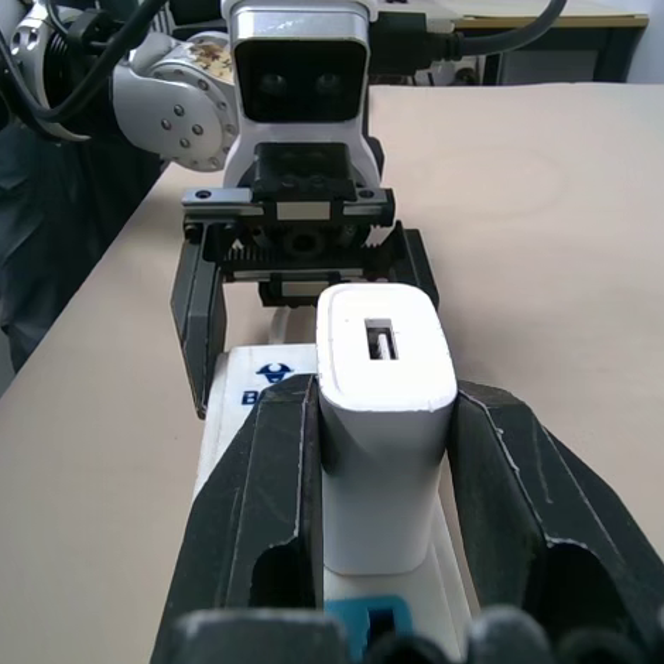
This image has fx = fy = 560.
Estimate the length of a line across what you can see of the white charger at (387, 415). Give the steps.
True size ~ 5.7 cm
Edges: (381, 282), (396, 574)
Size in the image = sqrt((396 - 381)**2 + (574 - 282)**2) = 292 px
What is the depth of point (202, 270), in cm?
18.0
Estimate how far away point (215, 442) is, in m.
0.137
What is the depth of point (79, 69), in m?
0.275
